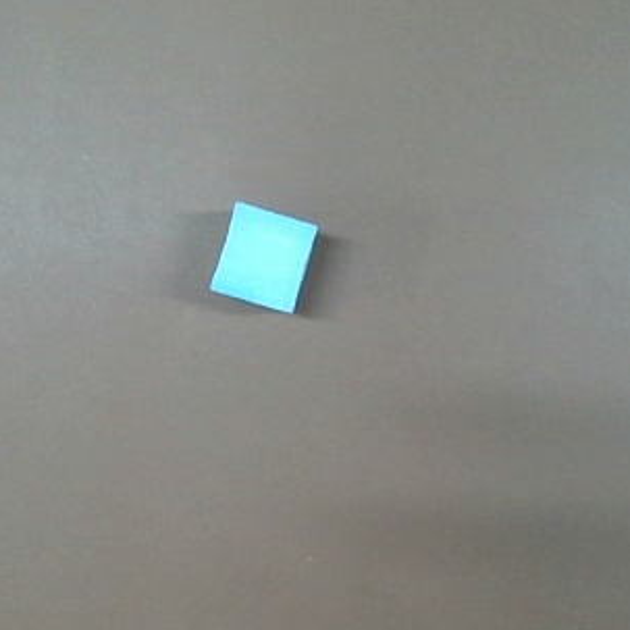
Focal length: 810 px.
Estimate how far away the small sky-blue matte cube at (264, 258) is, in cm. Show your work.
Actual size ≈ 6.0 cm
Edges: (251, 303), (277, 215)
Apparent size = √((277 − 251)² + (303 − 215)²) = 92 px
Distance from the camera = focal length × actual size / apparent size = 810 × 6.0 / 92 = 52.8 cm
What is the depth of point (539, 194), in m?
0.590
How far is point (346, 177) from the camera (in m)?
0.590
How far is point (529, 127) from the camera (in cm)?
58.3
